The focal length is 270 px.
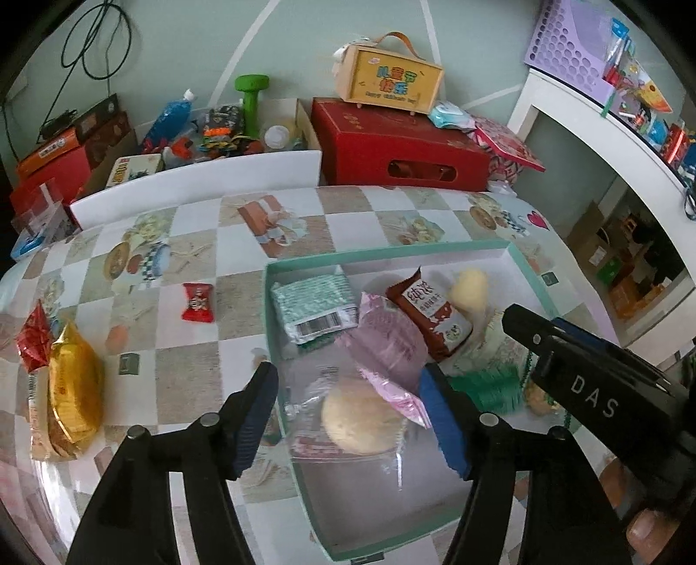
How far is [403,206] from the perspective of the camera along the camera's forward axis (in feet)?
1.084

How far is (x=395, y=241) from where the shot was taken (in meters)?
0.294

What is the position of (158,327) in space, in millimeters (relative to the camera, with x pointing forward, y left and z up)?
(197, 170, -26)

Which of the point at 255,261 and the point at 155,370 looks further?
the point at 255,261

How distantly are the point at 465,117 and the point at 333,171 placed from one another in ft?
1.134

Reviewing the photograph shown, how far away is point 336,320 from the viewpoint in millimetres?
196

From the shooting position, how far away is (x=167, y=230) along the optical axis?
0.252 meters

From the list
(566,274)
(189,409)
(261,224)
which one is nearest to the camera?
(189,409)

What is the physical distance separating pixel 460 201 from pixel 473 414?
1.211ft

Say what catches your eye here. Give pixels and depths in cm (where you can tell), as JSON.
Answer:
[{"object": "small red candy", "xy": [198, 301], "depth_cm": 20.2}, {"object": "green packet", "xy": [486, 384]}, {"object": "red wrapper", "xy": [33, 339]}, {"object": "yellow case", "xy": [386, 84], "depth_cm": 41.1}, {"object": "golden packet", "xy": [71, 390]}, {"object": "pink packet", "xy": [386, 352]}]

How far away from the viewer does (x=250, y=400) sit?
0.082 m

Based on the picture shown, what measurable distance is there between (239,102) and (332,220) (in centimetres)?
43.6

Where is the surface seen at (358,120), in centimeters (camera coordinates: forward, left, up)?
(40.7, -2.1, 32.5)

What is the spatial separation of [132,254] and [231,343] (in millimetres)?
173

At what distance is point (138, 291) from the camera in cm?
20.9

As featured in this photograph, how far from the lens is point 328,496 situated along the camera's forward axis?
149 mm

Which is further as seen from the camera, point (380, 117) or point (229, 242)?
point (380, 117)

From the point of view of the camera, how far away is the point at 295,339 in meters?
0.189
